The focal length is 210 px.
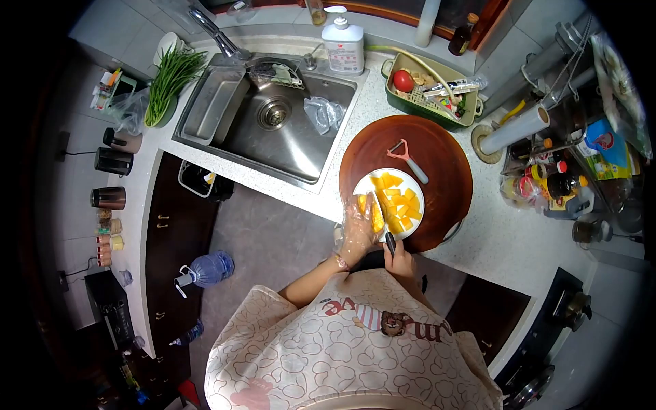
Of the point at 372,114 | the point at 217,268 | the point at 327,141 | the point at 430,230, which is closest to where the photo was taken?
the point at 430,230

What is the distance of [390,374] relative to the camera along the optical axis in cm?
17.7

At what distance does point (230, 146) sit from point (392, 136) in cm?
74.3

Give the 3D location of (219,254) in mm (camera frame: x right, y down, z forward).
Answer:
(-920, 338, 1411)

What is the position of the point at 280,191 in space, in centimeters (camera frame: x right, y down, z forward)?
(-18.2, -6.1, 64.3)

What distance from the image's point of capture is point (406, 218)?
558 mm

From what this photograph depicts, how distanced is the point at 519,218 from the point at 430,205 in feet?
1.314

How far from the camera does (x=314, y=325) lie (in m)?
0.234

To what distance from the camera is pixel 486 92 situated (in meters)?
0.509

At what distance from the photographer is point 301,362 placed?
18.4 centimetres

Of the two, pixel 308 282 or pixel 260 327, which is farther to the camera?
pixel 308 282

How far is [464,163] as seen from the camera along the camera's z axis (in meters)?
0.548

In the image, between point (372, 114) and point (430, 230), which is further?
point (372, 114)

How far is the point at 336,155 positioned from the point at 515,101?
2.164 feet

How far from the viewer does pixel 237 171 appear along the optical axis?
2.158 ft

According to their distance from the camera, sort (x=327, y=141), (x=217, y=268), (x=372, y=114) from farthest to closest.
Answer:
(x=217, y=268) → (x=327, y=141) → (x=372, y=114)

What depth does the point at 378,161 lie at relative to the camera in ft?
1.885

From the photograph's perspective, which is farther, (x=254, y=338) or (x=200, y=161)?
(x=200, y=161)

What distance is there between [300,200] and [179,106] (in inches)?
31.29

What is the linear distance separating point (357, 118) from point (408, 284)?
1.636 ft

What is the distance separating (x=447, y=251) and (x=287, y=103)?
0.886 metres

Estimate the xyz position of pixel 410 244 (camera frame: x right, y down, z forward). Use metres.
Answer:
(0.201, 0.094, 0.557)

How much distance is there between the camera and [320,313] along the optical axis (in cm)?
25.3
